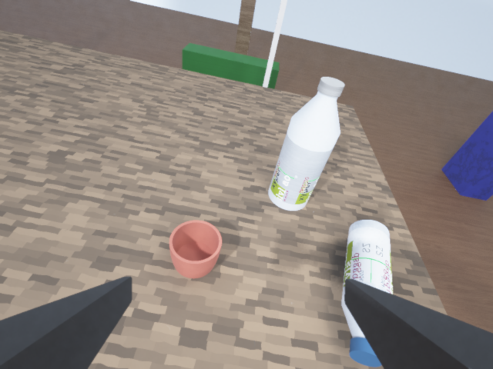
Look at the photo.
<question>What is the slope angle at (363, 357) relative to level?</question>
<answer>90 degrees</answer>
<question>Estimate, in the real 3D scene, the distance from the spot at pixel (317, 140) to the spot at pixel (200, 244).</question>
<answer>8.2 inches</answer>
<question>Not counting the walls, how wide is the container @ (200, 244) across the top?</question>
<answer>2.1 inches</answer>
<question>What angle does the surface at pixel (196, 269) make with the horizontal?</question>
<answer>87 degrees</answer>
